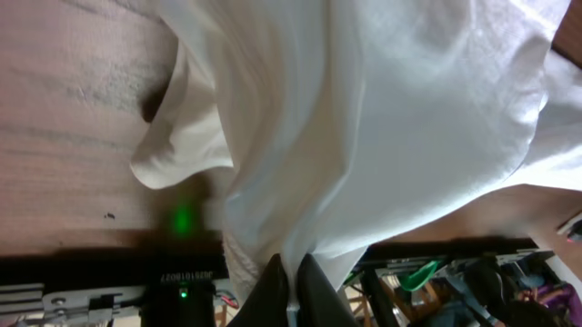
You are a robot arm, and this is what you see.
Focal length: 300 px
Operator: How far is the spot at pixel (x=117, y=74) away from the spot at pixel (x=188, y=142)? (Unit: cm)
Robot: 4.5
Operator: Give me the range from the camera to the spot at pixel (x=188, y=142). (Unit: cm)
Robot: 15.8
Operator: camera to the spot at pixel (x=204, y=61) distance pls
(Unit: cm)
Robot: 13.8
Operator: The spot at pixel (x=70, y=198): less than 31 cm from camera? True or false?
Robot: True.
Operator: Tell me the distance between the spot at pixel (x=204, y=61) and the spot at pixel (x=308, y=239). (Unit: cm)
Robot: 9.5
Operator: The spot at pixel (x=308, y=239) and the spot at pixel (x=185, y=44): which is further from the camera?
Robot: spot at pixel (x=185, y=44)
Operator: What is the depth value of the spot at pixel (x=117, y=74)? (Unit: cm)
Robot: 14.0
